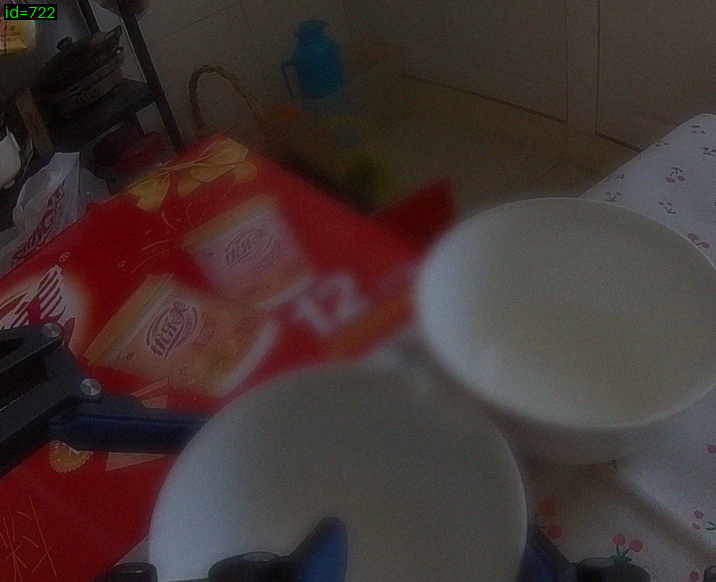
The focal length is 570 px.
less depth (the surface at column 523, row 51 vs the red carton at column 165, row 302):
red carton at column 165, row 302
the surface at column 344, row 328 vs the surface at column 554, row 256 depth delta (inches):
3.2
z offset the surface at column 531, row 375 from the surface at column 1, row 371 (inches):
2.7
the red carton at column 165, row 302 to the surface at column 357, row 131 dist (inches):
37.7
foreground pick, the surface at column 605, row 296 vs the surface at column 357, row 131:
surface at column 605, row 296
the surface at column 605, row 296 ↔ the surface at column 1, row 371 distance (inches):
8.7
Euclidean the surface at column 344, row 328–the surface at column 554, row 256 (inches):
4.8
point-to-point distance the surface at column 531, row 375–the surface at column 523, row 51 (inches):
47.8
